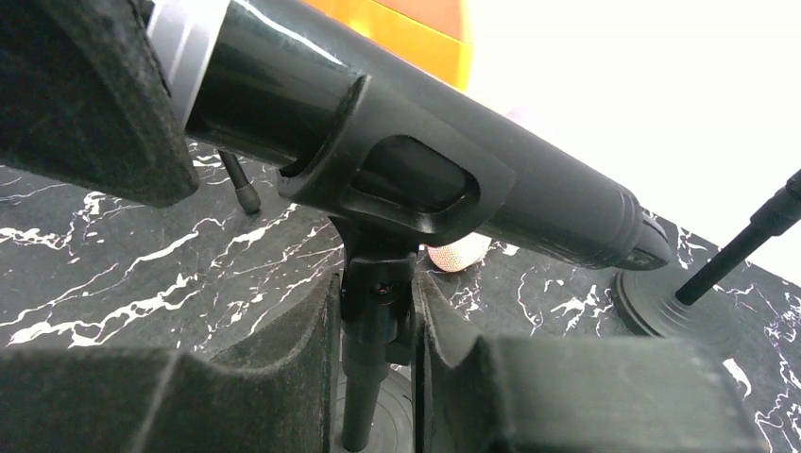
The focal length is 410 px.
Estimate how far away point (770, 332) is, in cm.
38.8
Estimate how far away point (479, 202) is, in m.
0.094
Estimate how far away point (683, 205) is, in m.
0.491
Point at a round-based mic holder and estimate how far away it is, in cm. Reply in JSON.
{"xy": [655, 315], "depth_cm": 35.7}
